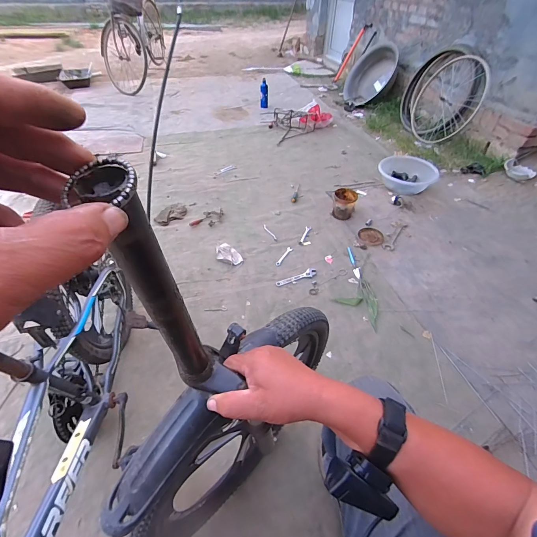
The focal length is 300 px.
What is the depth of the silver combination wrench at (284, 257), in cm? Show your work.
Opposite edges: (291, 247), (276, 266)
True size parallel to the image plane ≈ 11.5 cm
Size in the image = √((291 − 276)² + (266 − 247)²) = 24 px
Distance from the camera = focal length × true size ÷ size in the image = 300 × 11.5 ÷ 24 = 143.8 cm
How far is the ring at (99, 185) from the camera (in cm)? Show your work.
Opposite edges: (64, 187), (137, 187)
True size parallel to the image plane ≈ 3.8 cm
Size in the image = 137 − 64 = 73 px
Distance from the camera = focal length × true size ÷ size in the image = 300 × 3.8 ÷ 73 = 15.6 cm
